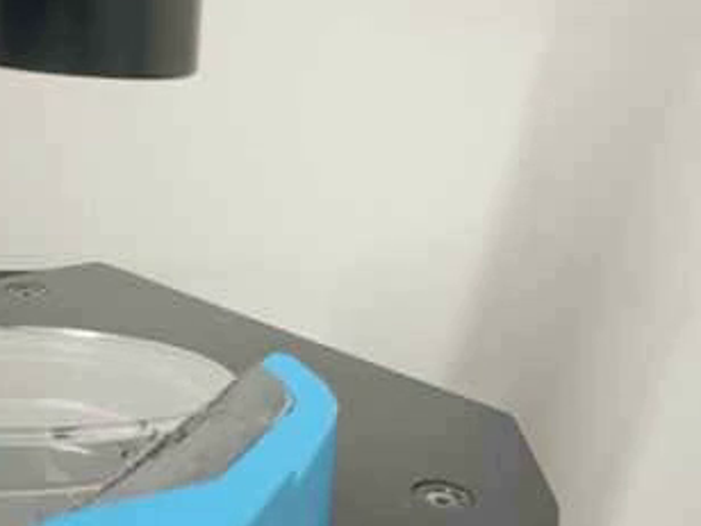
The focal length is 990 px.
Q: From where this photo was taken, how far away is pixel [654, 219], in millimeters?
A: 325 millimeters
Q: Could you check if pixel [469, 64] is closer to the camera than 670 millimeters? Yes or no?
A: Yes
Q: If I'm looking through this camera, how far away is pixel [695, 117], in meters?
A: 0.311 meters
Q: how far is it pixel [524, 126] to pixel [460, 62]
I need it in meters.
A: 0.038 meters
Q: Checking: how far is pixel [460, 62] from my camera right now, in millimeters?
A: 379 millimeters
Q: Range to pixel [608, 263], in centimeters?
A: 34.1 centimeters
